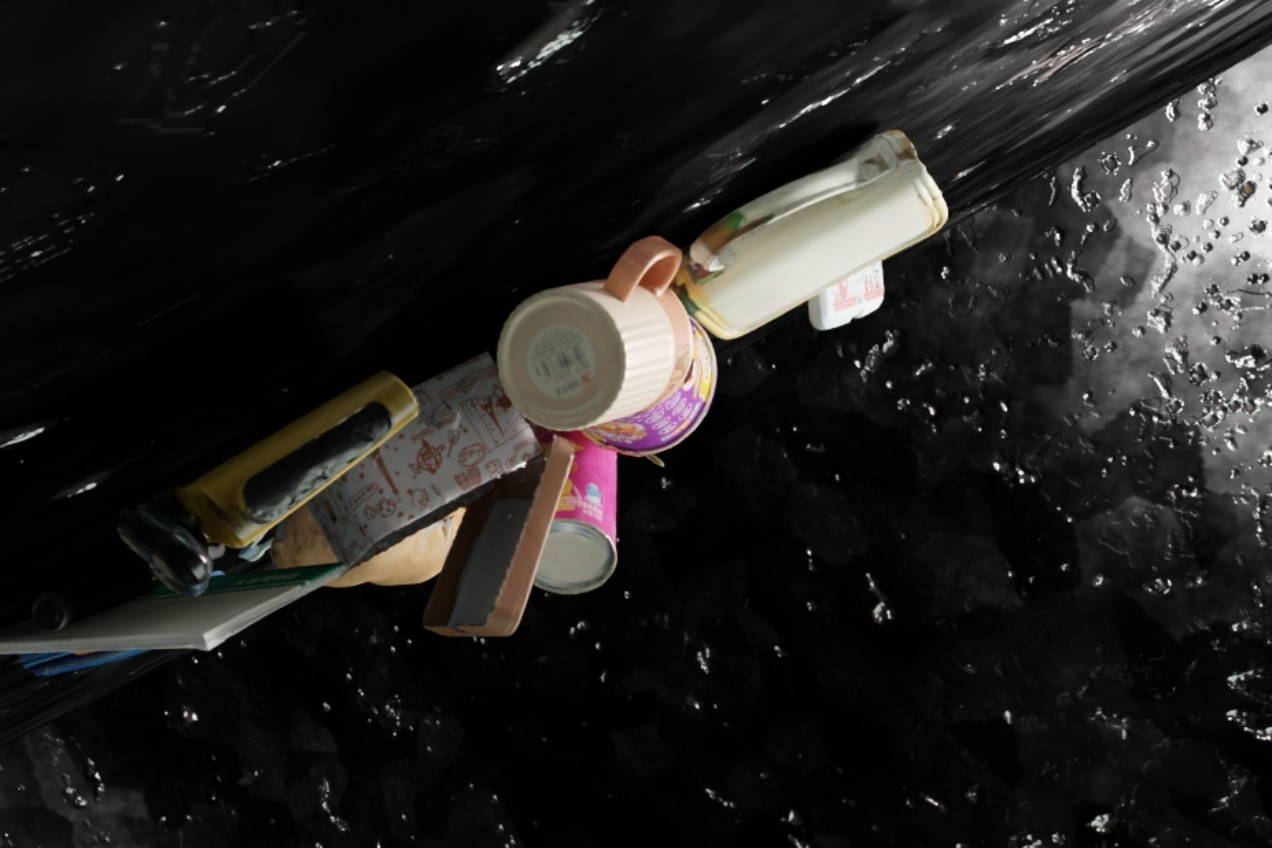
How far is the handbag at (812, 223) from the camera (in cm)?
76.3
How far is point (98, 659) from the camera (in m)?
0.943
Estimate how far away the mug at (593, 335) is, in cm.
71.8
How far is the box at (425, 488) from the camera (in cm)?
85.4
